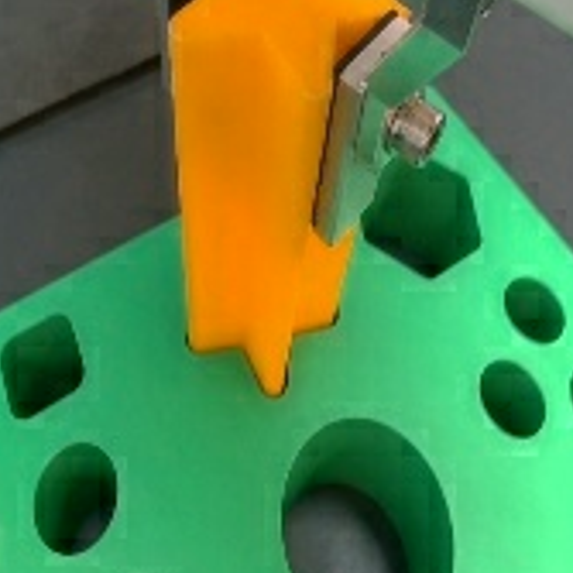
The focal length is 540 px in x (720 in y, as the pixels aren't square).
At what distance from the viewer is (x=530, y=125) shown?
33.4 centimetres

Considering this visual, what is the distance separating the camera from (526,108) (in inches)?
13.41

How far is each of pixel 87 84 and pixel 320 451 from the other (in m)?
0.22

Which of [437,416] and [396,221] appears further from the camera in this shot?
[396,221]

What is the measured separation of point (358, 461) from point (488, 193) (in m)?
0.10

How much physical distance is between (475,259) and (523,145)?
13.3 centimetres

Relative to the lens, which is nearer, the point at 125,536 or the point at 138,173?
the point at 125,536

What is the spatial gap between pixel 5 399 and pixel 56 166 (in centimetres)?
14.1

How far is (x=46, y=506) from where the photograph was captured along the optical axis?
0.18m

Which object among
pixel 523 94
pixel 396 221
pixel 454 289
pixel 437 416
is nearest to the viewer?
pixel 437 416

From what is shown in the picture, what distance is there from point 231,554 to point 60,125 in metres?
0.23

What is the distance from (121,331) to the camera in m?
0.20

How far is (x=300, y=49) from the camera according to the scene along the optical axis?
0.377 ft

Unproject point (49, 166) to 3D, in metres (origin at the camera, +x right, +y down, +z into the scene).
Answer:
(-0.135, -0.051, 0.291)

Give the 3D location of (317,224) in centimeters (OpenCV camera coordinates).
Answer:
(0.8, -1.2, 14.0)

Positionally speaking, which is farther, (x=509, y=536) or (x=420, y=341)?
(x=420, y=341)

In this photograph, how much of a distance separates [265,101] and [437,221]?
161mm

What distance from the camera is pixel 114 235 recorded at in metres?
0.28

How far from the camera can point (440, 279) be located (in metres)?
0.22

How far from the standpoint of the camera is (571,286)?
220mm

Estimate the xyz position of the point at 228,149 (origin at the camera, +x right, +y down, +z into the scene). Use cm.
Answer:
(-1.5, -2.6, 13.6)

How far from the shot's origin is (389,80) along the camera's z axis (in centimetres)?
10.9

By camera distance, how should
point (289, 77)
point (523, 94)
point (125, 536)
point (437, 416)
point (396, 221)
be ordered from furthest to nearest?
point (523, 94), point (396, 221), point (437, 416), point (125, 536), point (289, 77)
